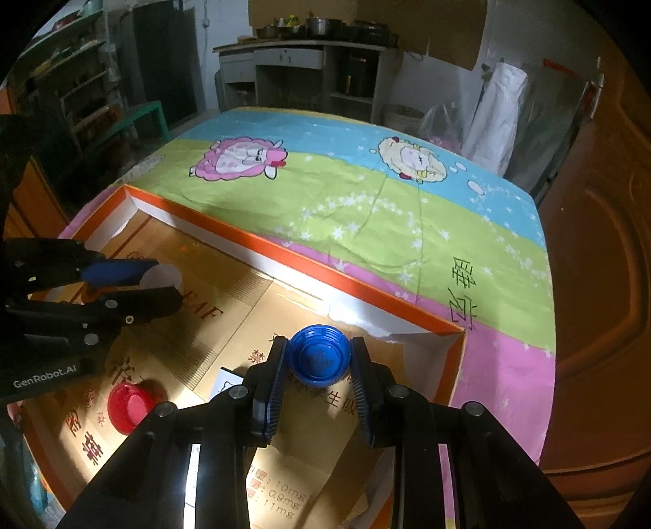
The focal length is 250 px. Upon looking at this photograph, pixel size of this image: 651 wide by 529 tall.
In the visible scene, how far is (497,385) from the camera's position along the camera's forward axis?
0.123 m

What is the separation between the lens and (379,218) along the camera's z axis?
19.8 centimetres

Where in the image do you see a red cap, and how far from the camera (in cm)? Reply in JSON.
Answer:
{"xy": [130, 407], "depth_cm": 9.4}

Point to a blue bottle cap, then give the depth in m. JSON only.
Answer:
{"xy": [320, 360], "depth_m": 0.113}

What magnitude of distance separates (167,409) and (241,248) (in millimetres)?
109

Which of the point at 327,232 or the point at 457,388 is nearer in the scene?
the point at 457,388

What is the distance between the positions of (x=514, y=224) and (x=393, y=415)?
10.28 inches

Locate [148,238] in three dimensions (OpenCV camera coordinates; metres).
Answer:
(-0.148, -0.035, 0.178)

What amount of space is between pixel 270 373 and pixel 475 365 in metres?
0.127

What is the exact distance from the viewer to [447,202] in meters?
0.219

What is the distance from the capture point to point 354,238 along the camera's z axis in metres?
0.183

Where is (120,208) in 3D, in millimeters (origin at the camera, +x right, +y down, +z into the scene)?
(-197, -70, 182)

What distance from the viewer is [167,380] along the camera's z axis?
11.5cm

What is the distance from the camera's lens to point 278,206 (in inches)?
7.97

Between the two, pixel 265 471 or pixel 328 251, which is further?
pixel 328 251

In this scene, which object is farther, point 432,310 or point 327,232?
point 327,232

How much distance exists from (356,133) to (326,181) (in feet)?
0.430

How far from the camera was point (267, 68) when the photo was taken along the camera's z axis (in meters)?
1.226

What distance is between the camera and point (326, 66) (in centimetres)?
107.3
